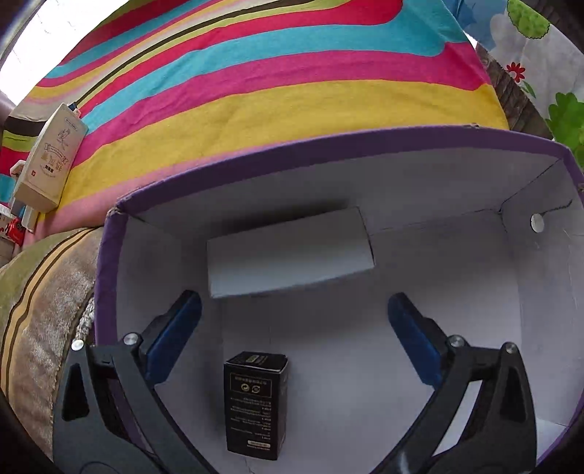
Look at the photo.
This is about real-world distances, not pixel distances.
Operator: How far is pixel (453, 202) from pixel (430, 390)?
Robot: Approx. 5.7 in
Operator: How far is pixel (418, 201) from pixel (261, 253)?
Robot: Approx. 3.8 in
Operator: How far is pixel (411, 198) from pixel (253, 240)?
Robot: Approx. 3.6 in
